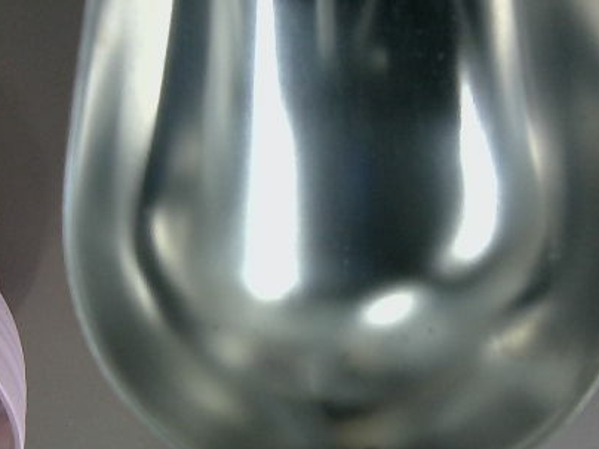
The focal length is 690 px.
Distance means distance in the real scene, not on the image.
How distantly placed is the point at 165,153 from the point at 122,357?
1.41 inches

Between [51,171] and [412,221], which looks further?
[51,171]

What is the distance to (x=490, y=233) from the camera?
0.12 meters

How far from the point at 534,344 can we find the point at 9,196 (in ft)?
0.95

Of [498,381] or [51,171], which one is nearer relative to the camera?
[498,381]

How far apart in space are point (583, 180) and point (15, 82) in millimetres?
254

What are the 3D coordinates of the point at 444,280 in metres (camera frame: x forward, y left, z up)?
(0.115, -0.024, -0.009)

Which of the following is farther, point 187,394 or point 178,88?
point 178,88

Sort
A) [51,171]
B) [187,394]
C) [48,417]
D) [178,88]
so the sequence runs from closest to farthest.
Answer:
[187,394] → [178,88] → [51,171] → [48,417]

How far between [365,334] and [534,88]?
57mm

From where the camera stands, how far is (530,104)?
12.6 cm

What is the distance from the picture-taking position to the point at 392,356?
0.354 feet

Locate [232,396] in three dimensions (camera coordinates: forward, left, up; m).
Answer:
(0.103, 0.010, -0.026)

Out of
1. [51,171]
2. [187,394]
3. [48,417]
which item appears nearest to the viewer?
[187,394]

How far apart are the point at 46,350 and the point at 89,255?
0.31 meters

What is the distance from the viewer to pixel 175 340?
106 mm

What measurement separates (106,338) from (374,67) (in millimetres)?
67

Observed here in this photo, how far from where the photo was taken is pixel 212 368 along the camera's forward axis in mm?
104

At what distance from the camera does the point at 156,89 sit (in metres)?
0.13

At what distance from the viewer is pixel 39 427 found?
1.417ft

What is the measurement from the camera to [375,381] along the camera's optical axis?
0.10m

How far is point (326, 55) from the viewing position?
0.416 ft

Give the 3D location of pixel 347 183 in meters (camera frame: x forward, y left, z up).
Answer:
(0.119, -0.008, 0.007)
